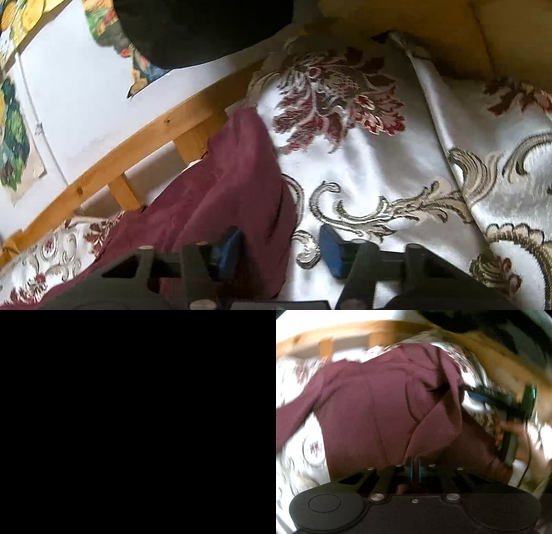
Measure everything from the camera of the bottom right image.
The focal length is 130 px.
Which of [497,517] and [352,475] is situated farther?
[352,475]

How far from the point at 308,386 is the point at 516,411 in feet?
1.44

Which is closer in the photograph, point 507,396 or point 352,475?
point 352,475

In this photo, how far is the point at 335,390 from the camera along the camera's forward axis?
0.22 metres

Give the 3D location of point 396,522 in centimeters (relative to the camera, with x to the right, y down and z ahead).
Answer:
(-0.8, 3.9, 4.2)

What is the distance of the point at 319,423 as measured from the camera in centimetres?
19.5

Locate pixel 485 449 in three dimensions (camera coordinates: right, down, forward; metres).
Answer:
(0.144, 0.043, 0.237)

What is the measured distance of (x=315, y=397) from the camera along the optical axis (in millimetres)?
197

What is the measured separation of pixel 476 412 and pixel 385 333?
0.44 metres

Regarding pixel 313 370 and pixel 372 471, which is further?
pixel 313 370

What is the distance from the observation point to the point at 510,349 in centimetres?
28.9

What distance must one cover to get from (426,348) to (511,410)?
0.32 metres

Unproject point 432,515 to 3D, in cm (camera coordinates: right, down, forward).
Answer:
(0.7, 3.8, 4.7)

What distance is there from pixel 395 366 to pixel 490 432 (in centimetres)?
29.6

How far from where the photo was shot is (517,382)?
37.2cm

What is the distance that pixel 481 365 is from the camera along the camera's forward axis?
455 mm

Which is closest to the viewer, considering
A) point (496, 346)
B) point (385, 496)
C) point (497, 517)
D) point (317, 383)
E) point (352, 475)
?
point (497, 517)

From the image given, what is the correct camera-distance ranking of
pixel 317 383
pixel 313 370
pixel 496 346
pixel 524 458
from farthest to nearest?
pixel 496 346 > pixel 313 370 > pixel 317 383 > pixel 524 458

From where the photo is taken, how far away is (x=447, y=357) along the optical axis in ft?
1.12

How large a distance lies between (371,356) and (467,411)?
339mm

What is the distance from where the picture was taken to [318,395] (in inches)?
7.95

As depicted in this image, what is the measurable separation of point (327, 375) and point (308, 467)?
0.665ft

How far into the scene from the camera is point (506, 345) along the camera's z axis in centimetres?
29.1
